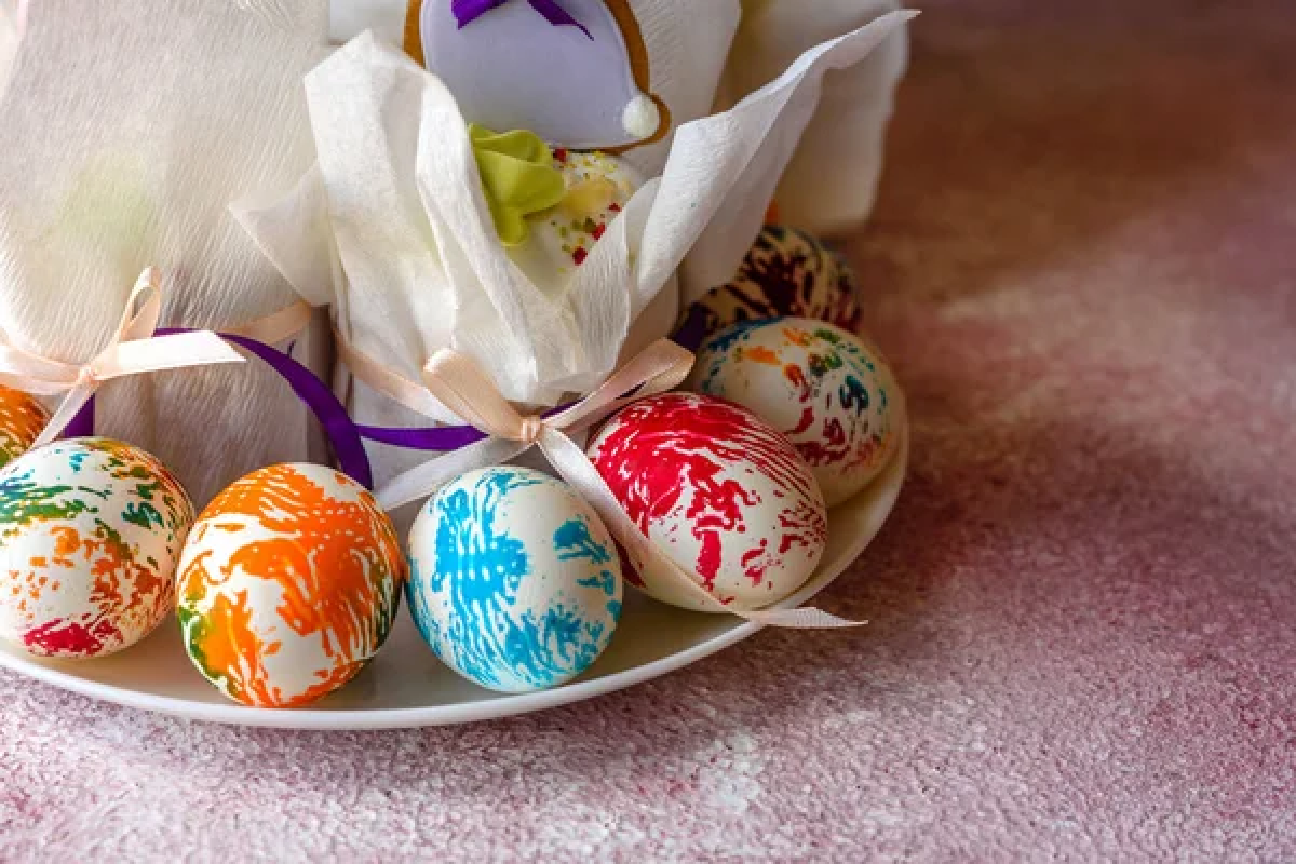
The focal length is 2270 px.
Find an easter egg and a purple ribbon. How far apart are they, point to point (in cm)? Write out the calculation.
Easter egg: at (288, 586), depth ≈ 47.4 cm
Purple ribbon: at (340, 417), depth ≈ 55.1 cm
Gap across the image ≈ 3.6 cm
Depth gap = 55.1 - 47.4 = 7.7 cm
Distance = sqrt(gap across the image^2 + depth gap^2) = sqrt(3.6^2 + 7.7^2) = 8.5 cm
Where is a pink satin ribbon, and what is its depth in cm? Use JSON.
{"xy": [560, 452], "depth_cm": 52.7}
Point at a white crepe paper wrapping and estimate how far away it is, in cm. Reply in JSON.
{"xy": [454, 260], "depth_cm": 51.0}
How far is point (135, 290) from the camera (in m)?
0.52
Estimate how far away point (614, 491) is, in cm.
51.6
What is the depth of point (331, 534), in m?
0.48
